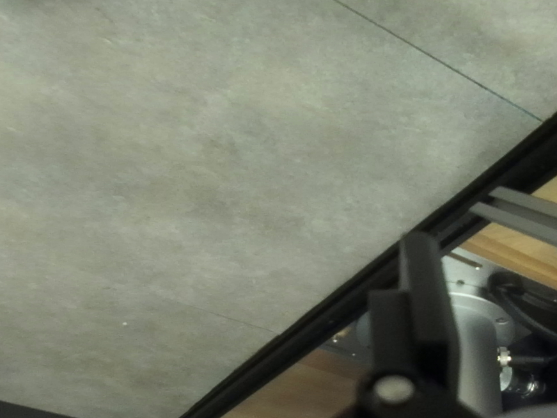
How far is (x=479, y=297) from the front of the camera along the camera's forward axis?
504 mm

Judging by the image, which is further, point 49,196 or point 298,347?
point 298,347

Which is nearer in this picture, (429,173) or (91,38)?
(91,38)

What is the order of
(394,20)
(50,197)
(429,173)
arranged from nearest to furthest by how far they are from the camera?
(394,20) < (429,173) < (50,197)

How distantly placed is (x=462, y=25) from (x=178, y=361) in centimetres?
44.4

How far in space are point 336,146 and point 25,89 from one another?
0.168m

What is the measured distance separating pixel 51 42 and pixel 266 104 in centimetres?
10.9

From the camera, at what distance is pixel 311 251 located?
48.0 cm

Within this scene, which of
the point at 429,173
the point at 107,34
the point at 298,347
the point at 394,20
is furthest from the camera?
the point at 298,347

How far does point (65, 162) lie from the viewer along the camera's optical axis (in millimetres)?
440

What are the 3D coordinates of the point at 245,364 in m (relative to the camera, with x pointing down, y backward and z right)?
(0.143, -0.637, -0.029)

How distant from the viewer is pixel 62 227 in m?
0.497

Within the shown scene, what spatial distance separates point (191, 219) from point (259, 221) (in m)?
0.046

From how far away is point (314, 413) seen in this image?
0.717 m

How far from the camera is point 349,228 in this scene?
0.454 meters

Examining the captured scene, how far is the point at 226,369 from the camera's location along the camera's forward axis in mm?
653

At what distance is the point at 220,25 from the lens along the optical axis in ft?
1.113

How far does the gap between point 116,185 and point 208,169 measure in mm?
66

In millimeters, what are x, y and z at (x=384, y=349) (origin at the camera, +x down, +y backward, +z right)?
(25, -118, 19)

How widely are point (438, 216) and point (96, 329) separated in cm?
33.4

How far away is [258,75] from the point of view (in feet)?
1.183

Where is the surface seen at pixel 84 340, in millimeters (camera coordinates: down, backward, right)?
(118, -639, -170)

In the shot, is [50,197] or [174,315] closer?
[50,197]
